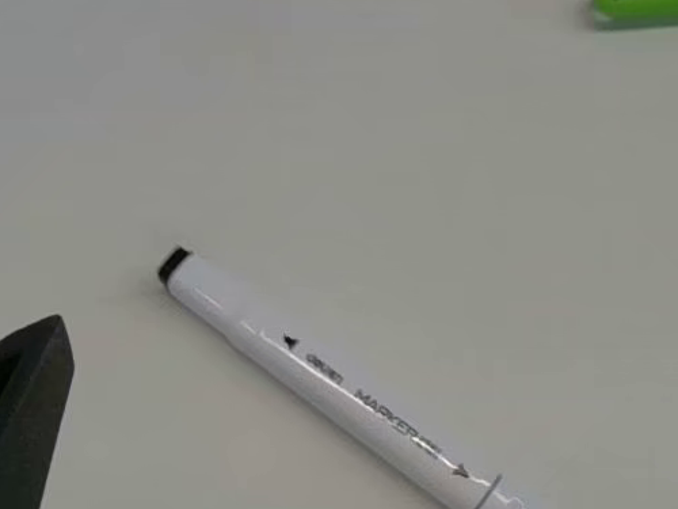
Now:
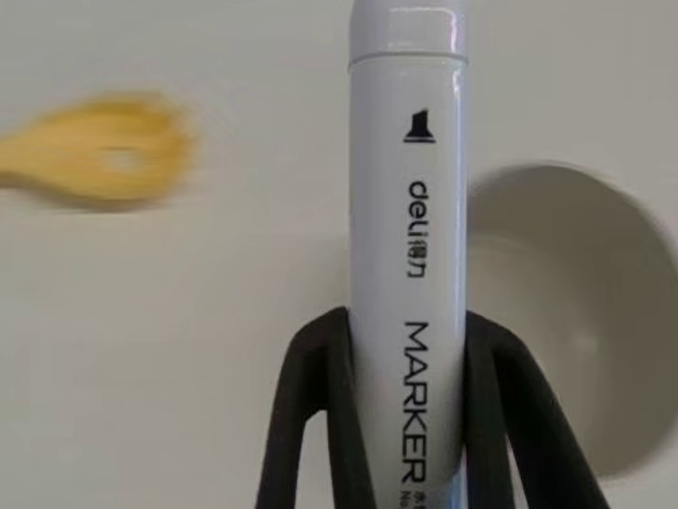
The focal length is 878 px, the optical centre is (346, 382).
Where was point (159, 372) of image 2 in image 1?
out of view
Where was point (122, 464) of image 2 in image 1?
out of view
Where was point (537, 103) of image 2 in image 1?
out of view
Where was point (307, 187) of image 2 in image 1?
out of view
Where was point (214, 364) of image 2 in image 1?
out of view
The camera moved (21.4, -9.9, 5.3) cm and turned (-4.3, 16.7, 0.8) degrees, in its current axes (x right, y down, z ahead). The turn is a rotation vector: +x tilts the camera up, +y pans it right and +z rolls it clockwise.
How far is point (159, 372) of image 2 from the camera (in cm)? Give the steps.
Same point in image 1: out of view, so can't triangulate
Depth ≈ 30.2 cm
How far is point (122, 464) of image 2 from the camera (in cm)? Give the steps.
Same point in image 1: out of view, so can't triangulate
Depth ≈ 29.2 cm
